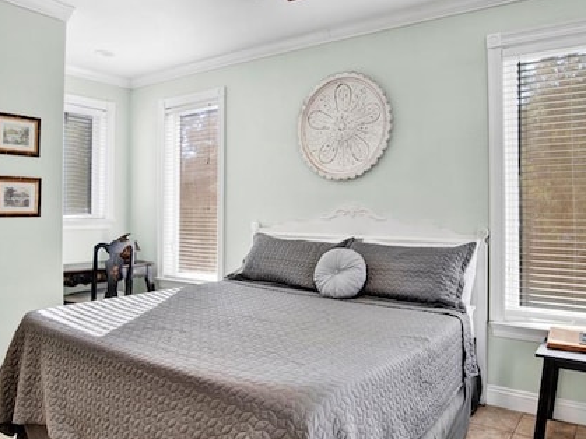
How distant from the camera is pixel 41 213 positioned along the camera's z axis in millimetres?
3359

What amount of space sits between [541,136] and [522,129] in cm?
12

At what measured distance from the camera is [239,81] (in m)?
4.36

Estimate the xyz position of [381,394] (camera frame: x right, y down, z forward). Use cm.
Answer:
(32, 64, 180)

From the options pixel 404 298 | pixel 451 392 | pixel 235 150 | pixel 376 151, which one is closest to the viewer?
pixel 451 392

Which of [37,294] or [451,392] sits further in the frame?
[37,294]

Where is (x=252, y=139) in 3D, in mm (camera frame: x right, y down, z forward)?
(-358, -710, 4284)

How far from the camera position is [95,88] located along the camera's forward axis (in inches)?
194

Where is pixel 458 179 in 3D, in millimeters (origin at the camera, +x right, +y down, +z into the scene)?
(1098, -267, 3266)

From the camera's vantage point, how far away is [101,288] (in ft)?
14.6

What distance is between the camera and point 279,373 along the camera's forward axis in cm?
170

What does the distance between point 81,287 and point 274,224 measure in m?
2.03

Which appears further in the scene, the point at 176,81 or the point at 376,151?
the point at 176,81

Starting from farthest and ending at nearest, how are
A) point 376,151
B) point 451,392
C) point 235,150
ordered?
point 235,150 → point 376,151 → point 451,392

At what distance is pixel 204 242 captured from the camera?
4.73m

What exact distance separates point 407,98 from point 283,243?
1.37m

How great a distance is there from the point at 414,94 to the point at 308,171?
103 centimetres

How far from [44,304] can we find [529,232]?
3.27 metres

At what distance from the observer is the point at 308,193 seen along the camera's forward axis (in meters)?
3.96

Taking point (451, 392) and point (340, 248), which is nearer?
point (451, 392)

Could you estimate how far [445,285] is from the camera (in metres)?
2.85

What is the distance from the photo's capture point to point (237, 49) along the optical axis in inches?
168

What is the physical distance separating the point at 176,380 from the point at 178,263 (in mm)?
3325
